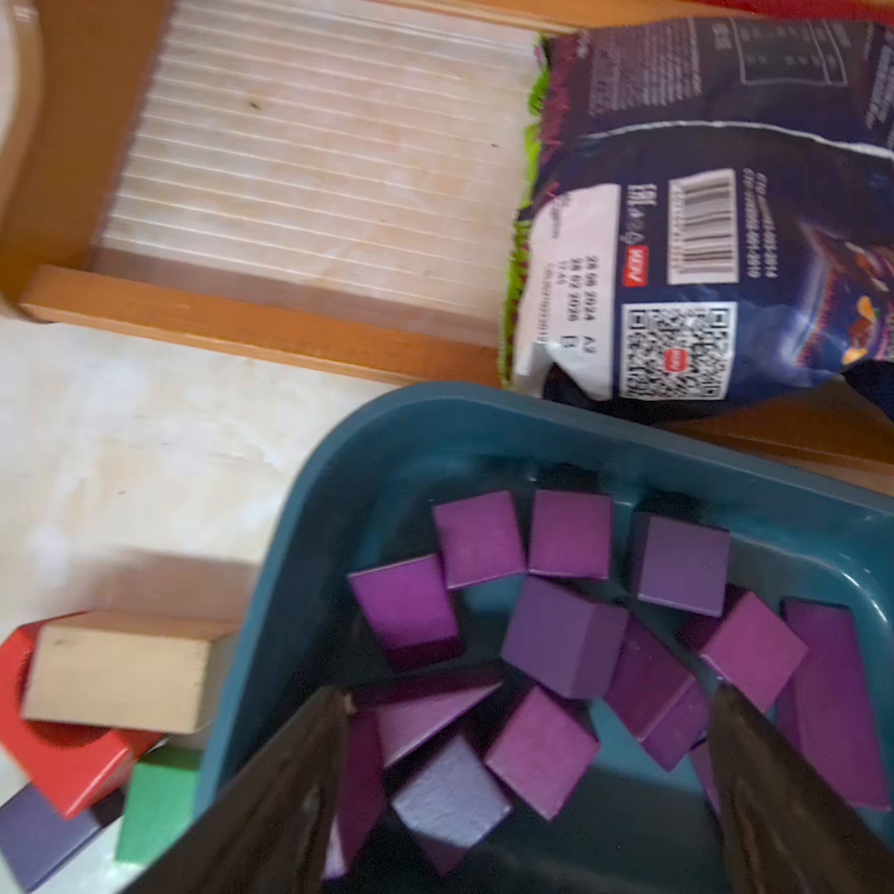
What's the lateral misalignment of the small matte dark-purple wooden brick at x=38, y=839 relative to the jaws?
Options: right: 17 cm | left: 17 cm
left: 17 cm
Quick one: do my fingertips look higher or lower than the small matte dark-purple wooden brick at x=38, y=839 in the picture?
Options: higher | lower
higher
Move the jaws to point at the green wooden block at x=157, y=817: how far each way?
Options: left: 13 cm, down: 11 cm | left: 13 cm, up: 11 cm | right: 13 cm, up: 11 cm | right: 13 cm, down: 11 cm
left: 13 cm, down: 11 cm
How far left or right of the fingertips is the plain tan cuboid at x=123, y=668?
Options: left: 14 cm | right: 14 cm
left: 14 cm
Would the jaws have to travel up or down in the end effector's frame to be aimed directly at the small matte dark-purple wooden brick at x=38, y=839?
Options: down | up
down
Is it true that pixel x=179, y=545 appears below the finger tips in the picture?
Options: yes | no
no
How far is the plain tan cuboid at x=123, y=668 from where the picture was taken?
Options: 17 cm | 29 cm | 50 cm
17 cm
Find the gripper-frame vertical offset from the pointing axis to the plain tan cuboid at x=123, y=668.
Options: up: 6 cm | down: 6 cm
down: 6 cm
